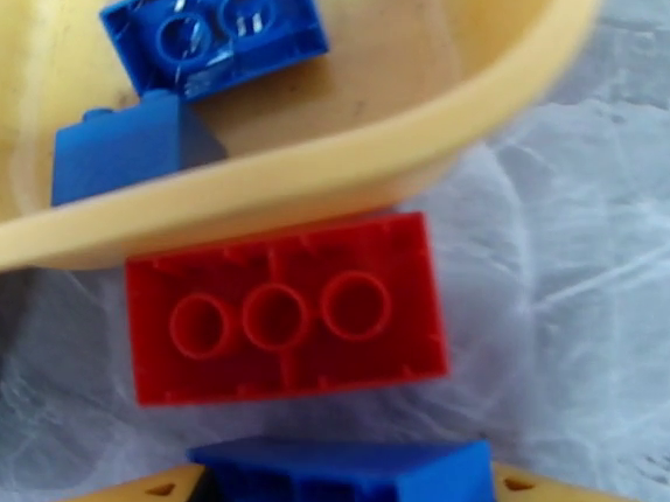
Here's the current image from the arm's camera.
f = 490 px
If the arm on the image's left takes whichever of the two is further left, which does it take, the red lego seen at column 285, row 311 or the blue lego seen at column 402, row 486?
the red lego
A scan reads the image's pixels row by row starting from the bottom. Which does it reach first, the blue lego seen at column 402, row 486 or the red lego seen at column 285, row 311?
the blue lego
If the red lego seen at column 285, row 311 rolls and bumps the blue lego seen at column 402, row 486, does the blue lego seen at column 402, row 486 get pushed left or right as the camera sees it?
right
